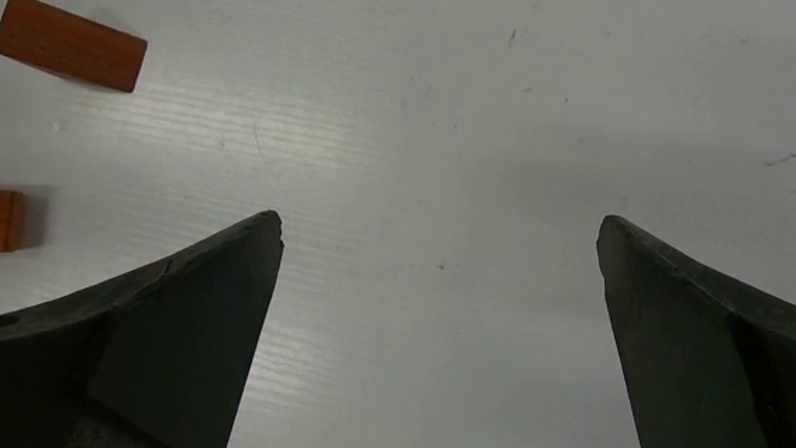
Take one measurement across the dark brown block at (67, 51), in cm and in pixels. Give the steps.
Physical size: about 3.0 cm
Edge pixels: (59, 74), (80, 17)
Size in the image = sqrt((80 - 59)^2 + (74 - 17)^2) = 61 px
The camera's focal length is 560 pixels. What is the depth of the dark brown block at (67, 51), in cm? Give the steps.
Distance = focal length * physical size / size in the image = 560 * 3.0 / 61 = 27.5 cm
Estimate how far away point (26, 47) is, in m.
0.257
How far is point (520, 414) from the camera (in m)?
0.263
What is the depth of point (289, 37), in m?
0.291
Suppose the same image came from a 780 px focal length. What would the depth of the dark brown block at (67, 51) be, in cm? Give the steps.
Distance = focal length * physical size / size in the image = 780 * 3.0 / 61 = 38.4 cm
